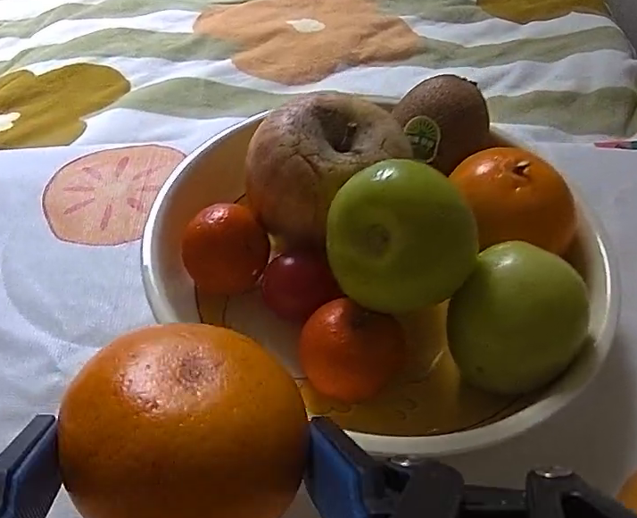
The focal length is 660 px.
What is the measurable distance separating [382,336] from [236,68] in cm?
59.0

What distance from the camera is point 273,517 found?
0.124 meters

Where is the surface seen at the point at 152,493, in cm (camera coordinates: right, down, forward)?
(-2.9, 4.2, 11.2)

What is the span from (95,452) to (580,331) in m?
0.173

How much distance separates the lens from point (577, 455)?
23.7cm

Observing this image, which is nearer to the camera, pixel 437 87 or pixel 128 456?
pixel 128 456

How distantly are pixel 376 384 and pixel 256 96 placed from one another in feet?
1.773

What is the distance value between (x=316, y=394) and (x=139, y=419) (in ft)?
0.440

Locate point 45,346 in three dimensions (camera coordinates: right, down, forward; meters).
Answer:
(-0.113, 0.037, 0.261)

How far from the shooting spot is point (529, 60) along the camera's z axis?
78.6 cm

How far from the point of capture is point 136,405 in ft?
0.382

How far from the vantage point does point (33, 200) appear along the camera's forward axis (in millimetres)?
326

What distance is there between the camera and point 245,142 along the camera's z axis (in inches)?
12.38

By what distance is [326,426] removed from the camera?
12.9 centimetres

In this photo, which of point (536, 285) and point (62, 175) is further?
point (62, 175)

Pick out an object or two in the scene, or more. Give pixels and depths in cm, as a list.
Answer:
- cream fruit bowl (169, 294): 24.3 cm
- flowered quilt (9, 26): 87.5 cm
- kiwi (442, 111): 29.7 cm
- wrinkled apple (317, 160): 25.2 cm

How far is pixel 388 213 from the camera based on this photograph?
21.6cm

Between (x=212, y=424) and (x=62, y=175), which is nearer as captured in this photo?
(x=212, y=424)
